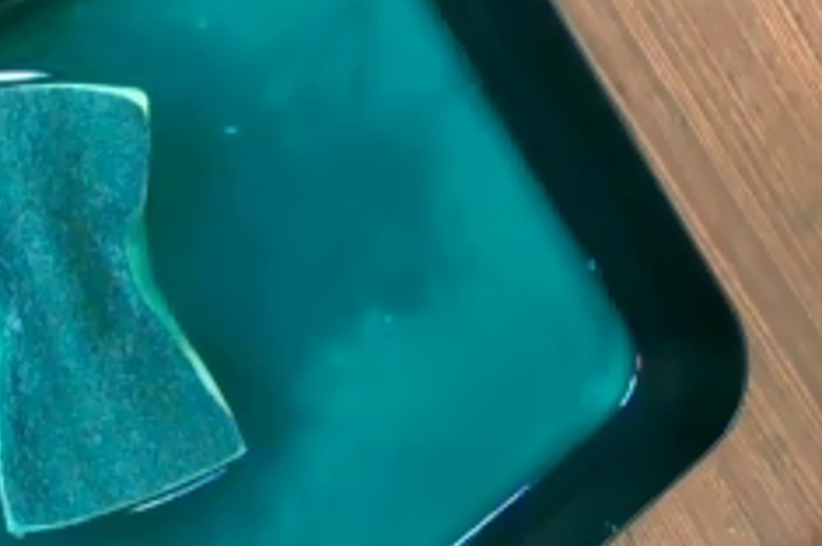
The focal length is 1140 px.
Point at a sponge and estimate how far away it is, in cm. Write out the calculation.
Location: (12, 155)
Opposite edges: (4, 84), (123, 509)
Size in pixels = sqrt((123 - 4)^2 + (509 - 84)^2) = 441 px
Physical size: about 9.0 cm
Depth = focal length * physical size / size in pixels = 1140 * 9.0 / 441 = 23.3 cm
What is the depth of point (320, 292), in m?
0.28
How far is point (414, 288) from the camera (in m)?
0.29
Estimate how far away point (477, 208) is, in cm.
30.0
